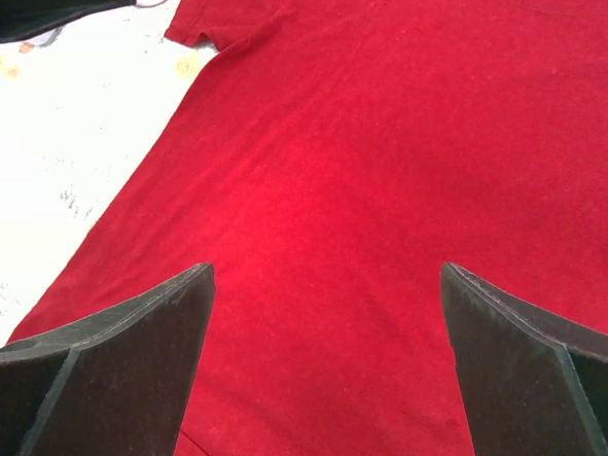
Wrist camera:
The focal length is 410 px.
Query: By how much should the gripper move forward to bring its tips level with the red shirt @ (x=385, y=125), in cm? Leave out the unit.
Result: 21.0
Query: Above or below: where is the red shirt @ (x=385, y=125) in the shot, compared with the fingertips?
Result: above
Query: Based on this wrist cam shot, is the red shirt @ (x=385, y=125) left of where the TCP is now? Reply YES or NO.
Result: NO
